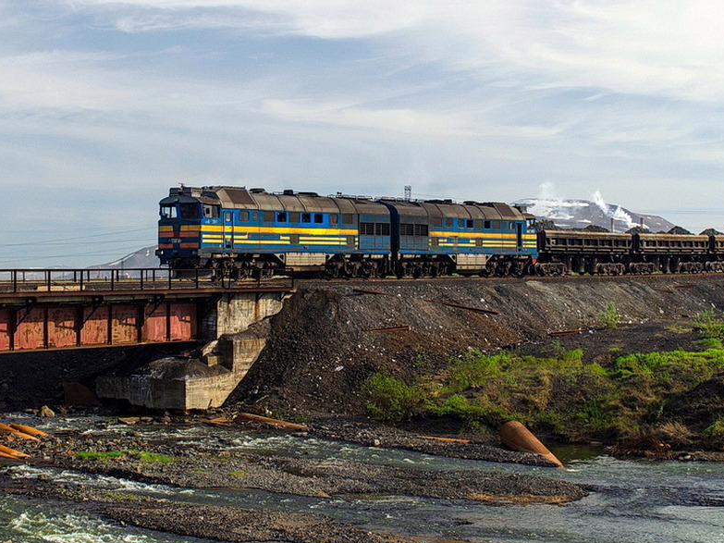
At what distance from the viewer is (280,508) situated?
2435 centimetres

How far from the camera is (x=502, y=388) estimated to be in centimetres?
4071

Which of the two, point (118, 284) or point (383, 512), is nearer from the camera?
point (383, 512)

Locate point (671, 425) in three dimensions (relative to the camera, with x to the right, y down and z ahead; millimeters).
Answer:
(11133, 5558, 34982)

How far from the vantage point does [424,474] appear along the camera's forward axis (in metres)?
29.1

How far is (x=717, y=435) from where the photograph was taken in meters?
34.0

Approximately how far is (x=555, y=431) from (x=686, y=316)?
3485 centimetres

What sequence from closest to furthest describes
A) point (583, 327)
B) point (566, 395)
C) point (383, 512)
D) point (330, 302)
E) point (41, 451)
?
1. point (383, 512)
2. point (41, 451)
3. point (566, 395)
4. point (330, 302)
5. point (583, 327)

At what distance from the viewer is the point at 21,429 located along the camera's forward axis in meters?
33.8

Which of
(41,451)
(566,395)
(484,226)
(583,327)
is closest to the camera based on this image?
(41,451)

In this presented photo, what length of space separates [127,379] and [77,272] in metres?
6.19

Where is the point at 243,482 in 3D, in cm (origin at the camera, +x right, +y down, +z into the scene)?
(-348, 618, 2726)

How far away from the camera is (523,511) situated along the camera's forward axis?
24811mm

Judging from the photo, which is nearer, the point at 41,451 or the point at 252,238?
the point at 41,451

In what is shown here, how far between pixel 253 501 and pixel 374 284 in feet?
99.1

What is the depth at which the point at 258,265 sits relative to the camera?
52931 mm

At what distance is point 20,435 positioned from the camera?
3305cm

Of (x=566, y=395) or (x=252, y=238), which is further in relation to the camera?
(x=252, y=238)

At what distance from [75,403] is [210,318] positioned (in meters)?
7.53

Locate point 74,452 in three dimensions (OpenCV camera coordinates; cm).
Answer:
(-957, 604, 3042)

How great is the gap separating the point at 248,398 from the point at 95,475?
14.8 meters

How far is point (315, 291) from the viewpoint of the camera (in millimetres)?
49413

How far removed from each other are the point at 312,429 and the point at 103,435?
26.6ft
